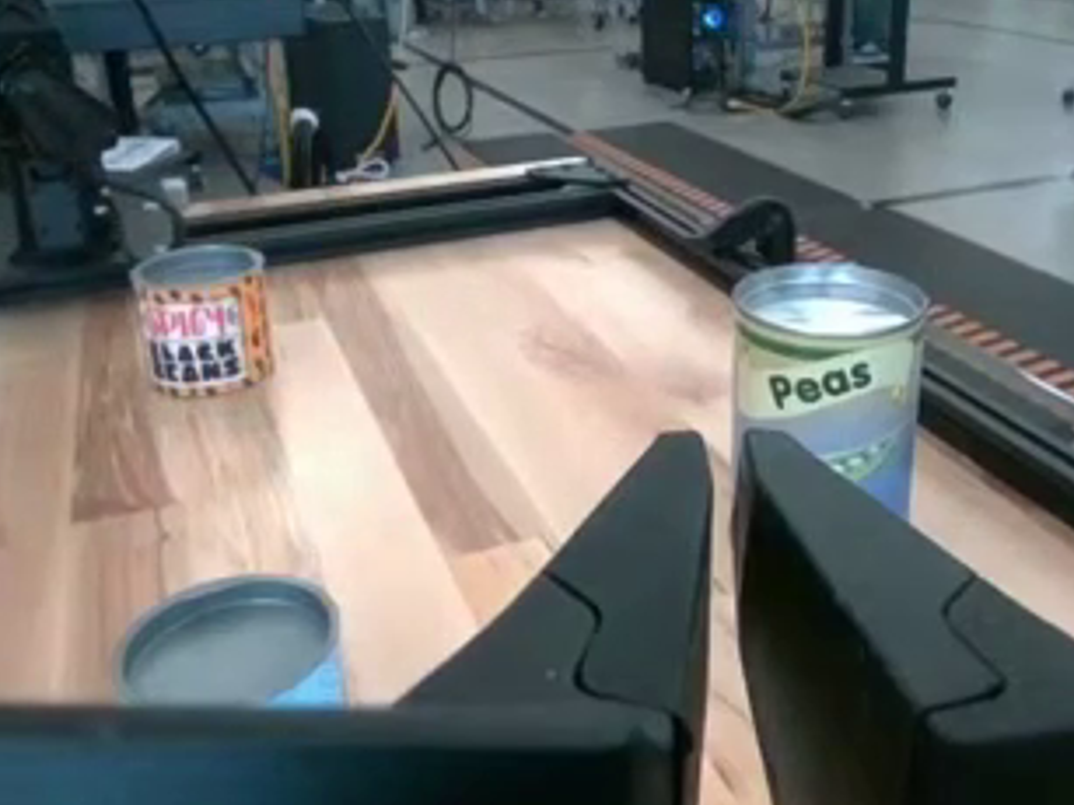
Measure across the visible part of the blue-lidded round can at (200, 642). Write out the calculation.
Actual span ≈ 6.5 cm
Edges: (124, 642), (337, 642)
Span in pixels = 337 - 124 = 213 px
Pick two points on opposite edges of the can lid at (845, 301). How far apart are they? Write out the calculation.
Actual span ≈ 6.6 cm
Edges: (736, 301), (925, 301)
Span in pixels = 925 - 736 = 189 px
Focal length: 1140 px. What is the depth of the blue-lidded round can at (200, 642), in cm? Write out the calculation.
Distance from the camera = focal length × actual span / span in pixels = 1140 × 6.5 / 213 = 34.8 cm
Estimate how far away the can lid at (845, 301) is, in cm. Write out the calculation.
Distance from the camera = focal length × actual span / span in pixels = 1140 × 6.6 / 189 = 39.8 cm
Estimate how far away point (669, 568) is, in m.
0.075
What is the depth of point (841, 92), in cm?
471.1
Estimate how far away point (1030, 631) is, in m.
0.067
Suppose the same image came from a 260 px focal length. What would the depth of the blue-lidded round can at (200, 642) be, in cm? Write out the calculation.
Distance from the camera = focal length × actual span / span in pixels = 260 × 6.5 / 213 = 7.9 cm
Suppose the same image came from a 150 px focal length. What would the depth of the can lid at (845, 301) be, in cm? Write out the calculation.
Distance from the camera = focal length × actual span / span in pixels = 150 × 6.6 / 189 = 5.2 cm
